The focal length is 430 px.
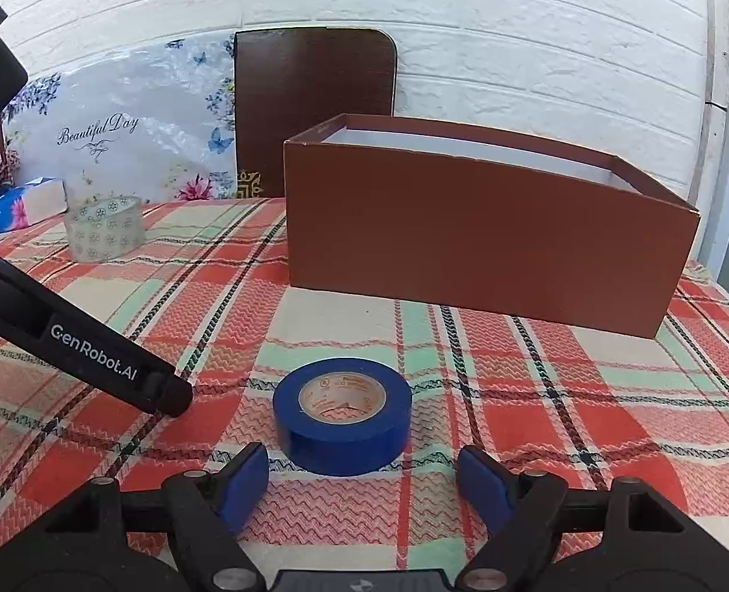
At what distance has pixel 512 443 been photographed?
0.556 ft

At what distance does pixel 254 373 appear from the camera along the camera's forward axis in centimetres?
21.4

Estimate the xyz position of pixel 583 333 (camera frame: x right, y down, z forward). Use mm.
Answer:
(155, 23, 275)

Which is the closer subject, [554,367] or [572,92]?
[554,367]

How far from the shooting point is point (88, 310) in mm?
274

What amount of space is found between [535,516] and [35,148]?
0.826 metres

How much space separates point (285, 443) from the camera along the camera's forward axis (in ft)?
0.515

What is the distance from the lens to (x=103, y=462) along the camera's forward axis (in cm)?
14.9

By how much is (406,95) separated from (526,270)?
0.366 m

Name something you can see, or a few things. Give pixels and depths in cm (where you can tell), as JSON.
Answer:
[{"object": "blue tape roll", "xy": [341, 413]}, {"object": "open brown box", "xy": [478, 247], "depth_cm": 27.0}]

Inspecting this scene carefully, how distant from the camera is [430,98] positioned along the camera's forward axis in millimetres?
530

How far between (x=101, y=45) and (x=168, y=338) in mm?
589

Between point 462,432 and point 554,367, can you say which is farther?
point 554,367

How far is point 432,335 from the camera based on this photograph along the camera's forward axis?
0.256 metres

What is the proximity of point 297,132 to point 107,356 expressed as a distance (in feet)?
1.557

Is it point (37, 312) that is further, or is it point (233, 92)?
point (233, 92)

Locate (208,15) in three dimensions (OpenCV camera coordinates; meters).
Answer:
(-0.219, -0.413, 0.489)

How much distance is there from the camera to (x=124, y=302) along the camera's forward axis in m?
0.286
